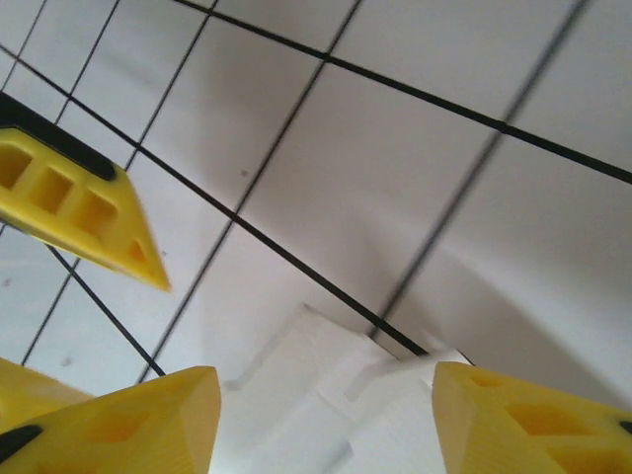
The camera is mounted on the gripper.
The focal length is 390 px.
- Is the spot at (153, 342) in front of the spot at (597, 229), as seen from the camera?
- no
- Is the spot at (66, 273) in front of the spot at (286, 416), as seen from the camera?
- no
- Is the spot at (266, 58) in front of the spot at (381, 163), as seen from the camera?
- no
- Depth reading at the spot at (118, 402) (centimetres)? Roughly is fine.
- ~7 cm
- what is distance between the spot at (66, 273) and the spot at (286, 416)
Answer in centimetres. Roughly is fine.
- ~19 cm
